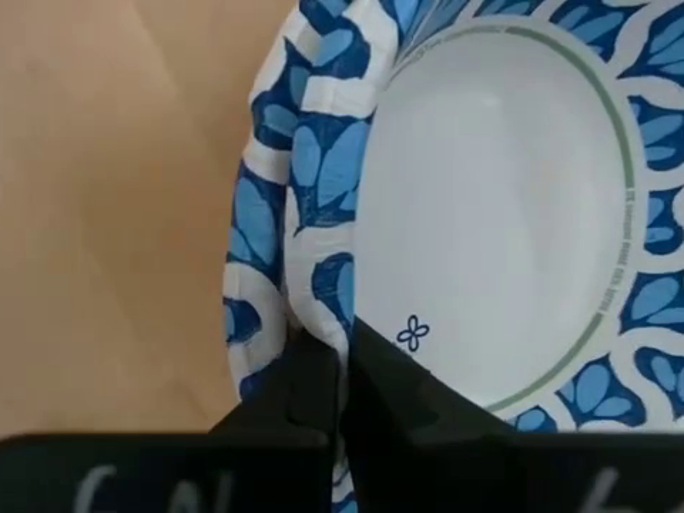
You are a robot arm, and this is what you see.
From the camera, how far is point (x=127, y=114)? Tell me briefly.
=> Close to 14 cm.
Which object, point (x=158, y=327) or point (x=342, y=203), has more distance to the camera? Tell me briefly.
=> I'd go with point (x=158, y=327).
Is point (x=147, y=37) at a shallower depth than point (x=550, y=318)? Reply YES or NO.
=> YES
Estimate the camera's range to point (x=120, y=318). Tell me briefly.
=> Its depth is about 15 cm.
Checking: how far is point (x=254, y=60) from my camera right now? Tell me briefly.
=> The depth is 15 cm.
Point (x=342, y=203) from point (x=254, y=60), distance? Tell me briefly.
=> Close to 9 cm.
